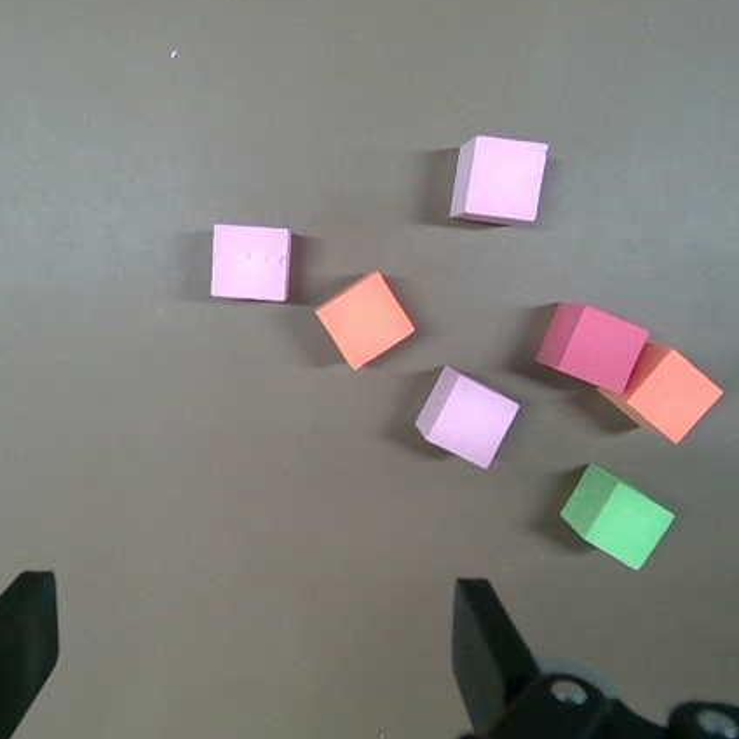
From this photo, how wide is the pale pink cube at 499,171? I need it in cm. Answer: 6.8 centimetres or so.
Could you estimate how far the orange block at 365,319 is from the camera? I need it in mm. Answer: Approximately 567 millimetres.
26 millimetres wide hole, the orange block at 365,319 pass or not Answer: no
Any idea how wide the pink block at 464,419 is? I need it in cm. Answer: My estimate is 7.2 centimetres.
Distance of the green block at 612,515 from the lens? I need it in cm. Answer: About 58.6 centimetres from the camera.
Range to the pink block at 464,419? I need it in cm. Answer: Maybe 57.4 centimetres.
